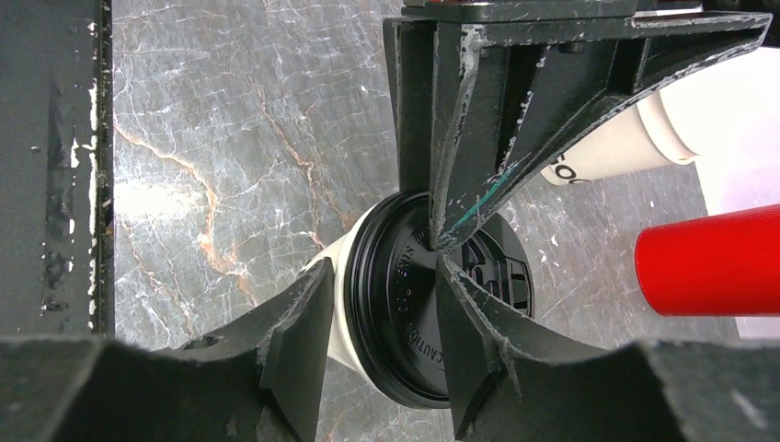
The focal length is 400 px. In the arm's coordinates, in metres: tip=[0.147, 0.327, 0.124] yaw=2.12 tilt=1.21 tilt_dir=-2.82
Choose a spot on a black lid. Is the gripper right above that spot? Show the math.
Black lid: pixel (391, 273)
Where the gripper would land: (383, 266)
Gap right in the picture: about -0.001 m
Gap up in the picture: about -0.003 m
Picture right, in the arm's axes = (cos(yaw), sin(yaw)) = (cos(2.12), sin(2.12)) = (-0.522, 0.853)
Picture up, in the arm's axes = (-sin(yaw), cos(yaw)) = (-0.853, -0.522)
Move = gap right * picture right + gap up * picture up = -0.001 * (-0.522, 0.853) + (-0.003) * (-0.853, -0.522) = (0.003, 0.001) m
Target = tip + move = (0.147, 0.327) + (0.003, 0.001) = (0.150, 0.328) m
Distance to move = sqrt(0.003^2 + 0.001^2) = 0.003 m
Lined up (within 0.02 m)? 0.003 < 0.02, so yes
